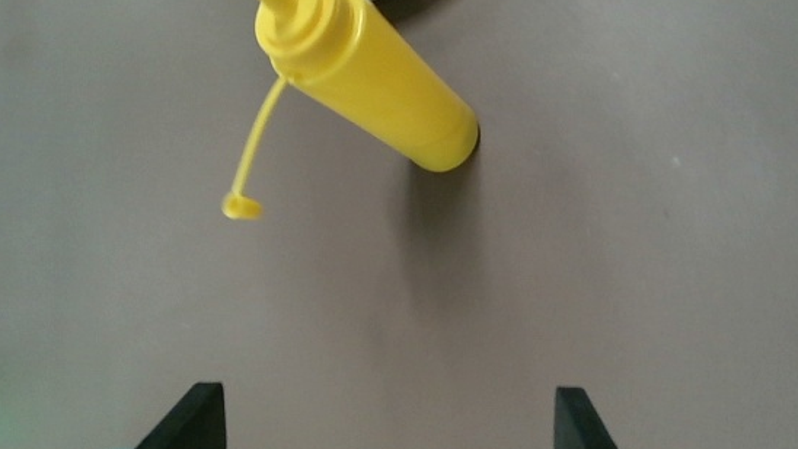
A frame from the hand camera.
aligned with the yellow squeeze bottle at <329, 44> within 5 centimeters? No.
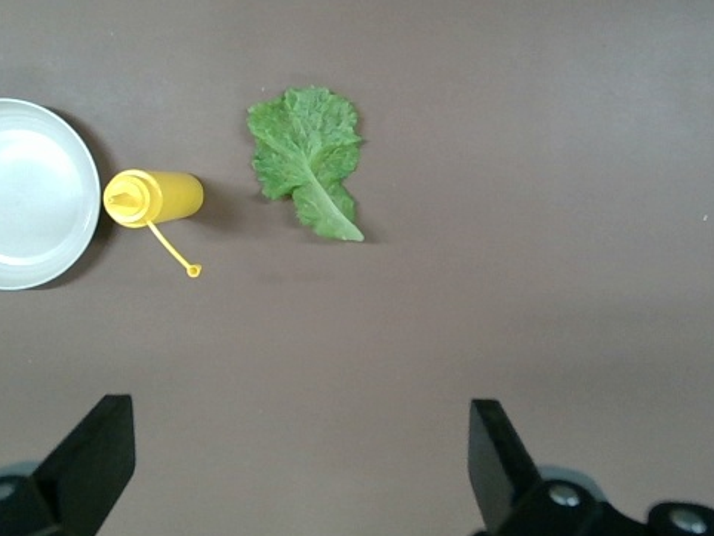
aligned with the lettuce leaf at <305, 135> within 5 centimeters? No.
